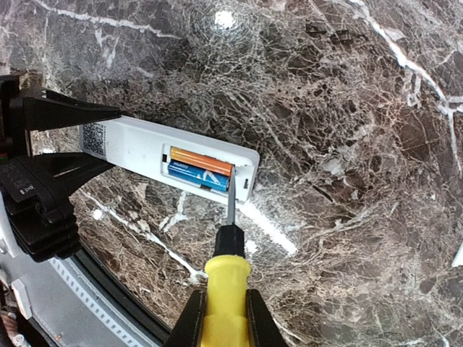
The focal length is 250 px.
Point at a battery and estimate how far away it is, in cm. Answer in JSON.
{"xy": [182, 155], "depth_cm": 15.9}
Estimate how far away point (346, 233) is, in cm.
15.5
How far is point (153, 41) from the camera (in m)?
0.17
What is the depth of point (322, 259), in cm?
16.6
